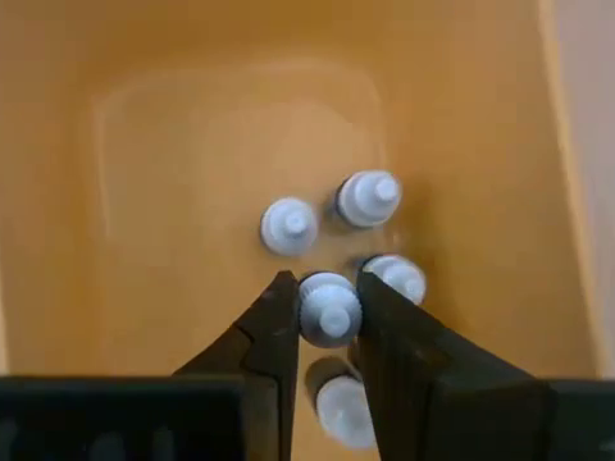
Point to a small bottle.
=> (328, 307)
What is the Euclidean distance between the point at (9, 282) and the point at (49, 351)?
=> Somewhere around 2.4 centimetres.
